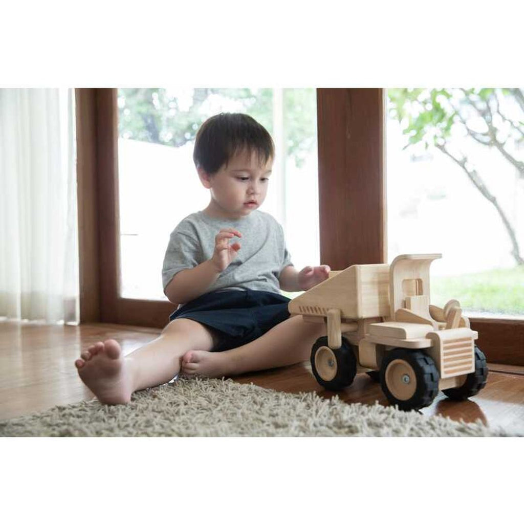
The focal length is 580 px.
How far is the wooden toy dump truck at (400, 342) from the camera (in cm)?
90.9
